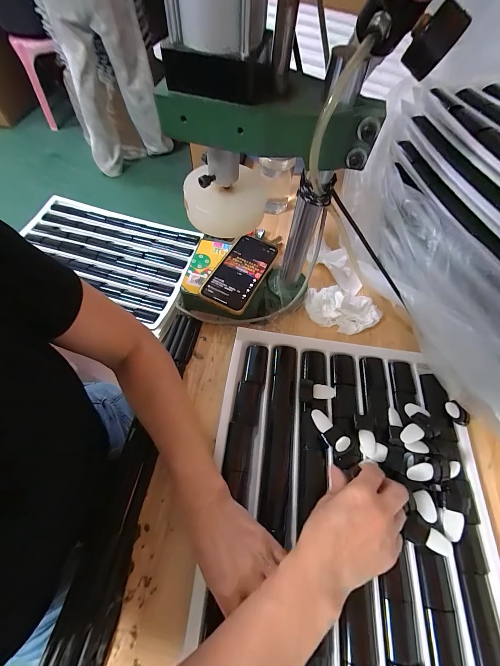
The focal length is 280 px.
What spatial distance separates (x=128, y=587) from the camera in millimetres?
312

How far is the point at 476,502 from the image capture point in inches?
13.94

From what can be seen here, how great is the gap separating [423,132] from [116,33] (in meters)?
1.82

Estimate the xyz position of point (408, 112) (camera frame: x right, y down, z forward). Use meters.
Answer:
(0.225, -0.314, 0.405)

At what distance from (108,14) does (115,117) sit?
0.54 metres

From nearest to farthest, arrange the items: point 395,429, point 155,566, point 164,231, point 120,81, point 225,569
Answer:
point 225,569 → point 155,566 → point 395,429 → point 164,231 → point 120,81

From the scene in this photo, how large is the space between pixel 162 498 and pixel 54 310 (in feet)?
0.83

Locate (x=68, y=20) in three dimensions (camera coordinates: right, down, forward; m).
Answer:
(-0.809, -1.392, 1.268)

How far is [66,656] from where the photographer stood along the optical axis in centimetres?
27.3

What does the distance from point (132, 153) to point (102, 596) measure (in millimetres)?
2397

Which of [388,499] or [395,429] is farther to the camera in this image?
[395,429]

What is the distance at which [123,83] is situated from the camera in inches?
64.12

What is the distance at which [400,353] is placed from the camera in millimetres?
441

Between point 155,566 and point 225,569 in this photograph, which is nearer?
point 225,569

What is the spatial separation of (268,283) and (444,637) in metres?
0.46

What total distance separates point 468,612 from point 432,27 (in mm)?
534

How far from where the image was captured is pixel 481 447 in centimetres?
40.1

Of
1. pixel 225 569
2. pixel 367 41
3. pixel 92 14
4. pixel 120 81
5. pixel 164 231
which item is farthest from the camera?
pixel 120 81

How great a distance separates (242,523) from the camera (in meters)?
0.28

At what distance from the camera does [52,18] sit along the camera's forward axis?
1316 mm

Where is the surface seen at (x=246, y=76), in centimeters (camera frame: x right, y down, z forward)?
(-0.3, -19.2, 21.2)

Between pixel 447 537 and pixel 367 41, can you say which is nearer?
pixel 367 41

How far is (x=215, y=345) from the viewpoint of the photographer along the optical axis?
451 mm
